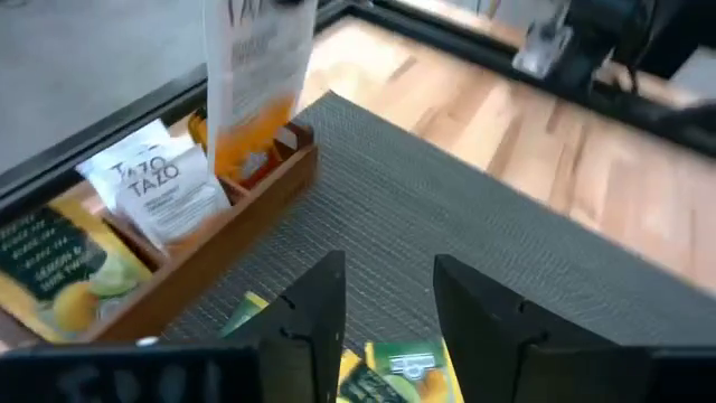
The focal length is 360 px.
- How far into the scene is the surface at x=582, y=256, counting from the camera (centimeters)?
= 34.9
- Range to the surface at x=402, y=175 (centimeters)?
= 38.7
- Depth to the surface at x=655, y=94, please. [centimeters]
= 53.9
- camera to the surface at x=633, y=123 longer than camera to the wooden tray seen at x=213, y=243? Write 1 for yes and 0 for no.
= 1
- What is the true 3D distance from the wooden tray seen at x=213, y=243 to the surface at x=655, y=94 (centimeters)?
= 64.5
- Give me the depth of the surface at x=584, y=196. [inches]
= 16.0
